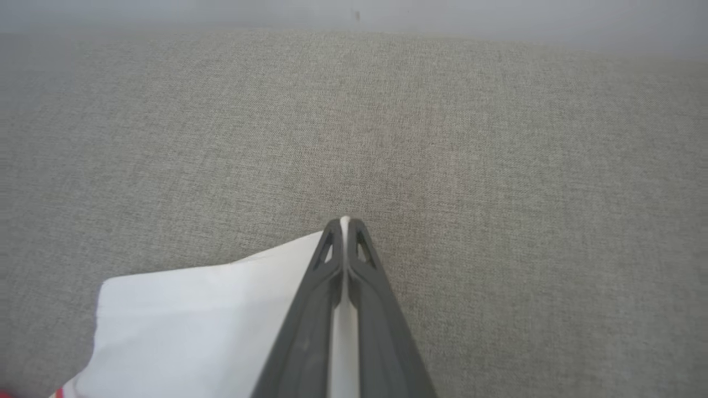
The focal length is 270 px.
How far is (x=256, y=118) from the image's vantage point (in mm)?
159

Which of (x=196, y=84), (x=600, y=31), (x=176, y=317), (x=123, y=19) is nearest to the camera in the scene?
(x=176, y=317)

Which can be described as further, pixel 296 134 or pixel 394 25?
pixel 394 25

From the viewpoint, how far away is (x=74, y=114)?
0.172m

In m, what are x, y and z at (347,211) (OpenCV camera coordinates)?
(-0.003, 0.007, 0.133)

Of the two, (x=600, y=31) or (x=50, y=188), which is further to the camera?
(x=600, y=31)

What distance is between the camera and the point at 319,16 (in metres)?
0.305

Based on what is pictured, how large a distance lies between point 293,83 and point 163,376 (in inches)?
6.41

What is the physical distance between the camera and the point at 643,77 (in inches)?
6.30

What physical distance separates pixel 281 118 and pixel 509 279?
0.143 m

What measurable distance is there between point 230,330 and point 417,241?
89mm

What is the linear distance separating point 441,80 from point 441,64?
0.015 m

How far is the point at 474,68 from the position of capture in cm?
16.9

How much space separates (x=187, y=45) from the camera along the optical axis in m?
0.197

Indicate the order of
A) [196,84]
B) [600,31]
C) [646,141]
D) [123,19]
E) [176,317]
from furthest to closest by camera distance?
[123,19]
[600,31]
[196,84]
[646,141]
[176,317]

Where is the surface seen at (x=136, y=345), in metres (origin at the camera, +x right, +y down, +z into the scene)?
(-0.093, 0.063, 0.112)

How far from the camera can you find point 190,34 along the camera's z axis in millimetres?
203

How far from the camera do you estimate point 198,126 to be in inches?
6.28

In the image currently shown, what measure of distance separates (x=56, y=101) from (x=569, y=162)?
327 millimetres

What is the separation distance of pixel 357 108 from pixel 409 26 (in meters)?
0.202

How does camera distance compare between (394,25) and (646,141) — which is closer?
(646,141)

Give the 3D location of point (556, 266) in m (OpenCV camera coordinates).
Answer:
(0.090, 0.030, 0.118)

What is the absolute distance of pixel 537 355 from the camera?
10.7 centimetres
